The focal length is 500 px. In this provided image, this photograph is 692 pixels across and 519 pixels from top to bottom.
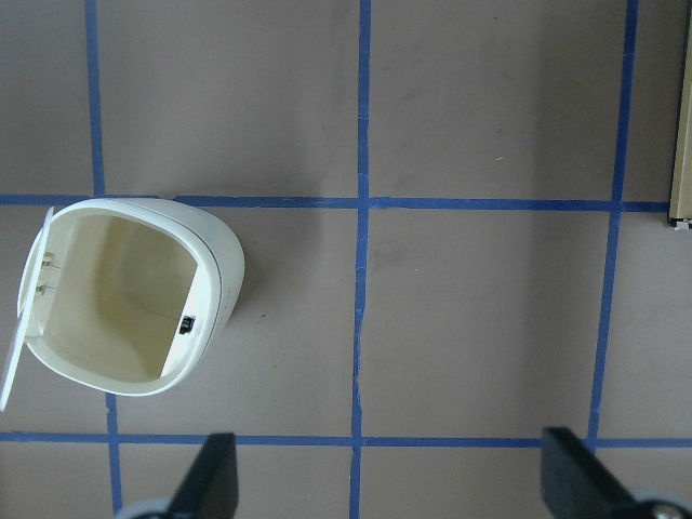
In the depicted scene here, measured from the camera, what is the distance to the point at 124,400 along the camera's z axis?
1.626ft

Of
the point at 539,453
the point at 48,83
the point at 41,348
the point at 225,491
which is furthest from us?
the point at 539,453

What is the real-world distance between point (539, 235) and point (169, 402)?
0.40m

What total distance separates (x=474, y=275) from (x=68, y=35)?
424mm

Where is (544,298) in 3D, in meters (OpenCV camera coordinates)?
(0.185, 0.041, 0.481)

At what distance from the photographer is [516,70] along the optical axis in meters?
0.45

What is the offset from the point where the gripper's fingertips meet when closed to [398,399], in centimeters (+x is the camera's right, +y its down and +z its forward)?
(3.5, 8.3, 33.7)

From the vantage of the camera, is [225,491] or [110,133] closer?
[225,491]

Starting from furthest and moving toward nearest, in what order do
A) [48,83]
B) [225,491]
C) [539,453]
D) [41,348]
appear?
[539,453]
[48,83]
[41,348]
[225,491]

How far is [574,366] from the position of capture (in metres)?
0.49

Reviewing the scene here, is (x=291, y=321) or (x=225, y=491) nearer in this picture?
(x=225, y=491)

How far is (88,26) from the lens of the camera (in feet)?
1.43

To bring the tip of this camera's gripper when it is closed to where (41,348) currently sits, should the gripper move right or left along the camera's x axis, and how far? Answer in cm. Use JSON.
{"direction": "left", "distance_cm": 22.4}

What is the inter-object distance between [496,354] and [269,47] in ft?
1.17

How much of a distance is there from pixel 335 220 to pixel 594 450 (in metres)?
0.35

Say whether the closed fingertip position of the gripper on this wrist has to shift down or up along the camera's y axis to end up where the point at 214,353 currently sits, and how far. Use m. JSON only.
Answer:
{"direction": "down", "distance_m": 0.034}

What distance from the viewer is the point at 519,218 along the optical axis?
468 mm

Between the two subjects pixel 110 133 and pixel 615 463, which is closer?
pixel 110 133

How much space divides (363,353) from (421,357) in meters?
0.06

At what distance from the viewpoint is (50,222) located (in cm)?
32.2

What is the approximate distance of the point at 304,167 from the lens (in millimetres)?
459

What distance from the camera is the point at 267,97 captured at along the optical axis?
448 mm

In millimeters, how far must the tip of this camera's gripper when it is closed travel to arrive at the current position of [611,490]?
68

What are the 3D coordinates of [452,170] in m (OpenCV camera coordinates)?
(0.092, -0.079, 0.461)

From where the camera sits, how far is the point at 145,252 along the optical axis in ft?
1.53

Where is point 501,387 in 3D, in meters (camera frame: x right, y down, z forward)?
(0.148, 0.131, 0.496)

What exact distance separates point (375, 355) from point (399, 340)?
28 millimetres
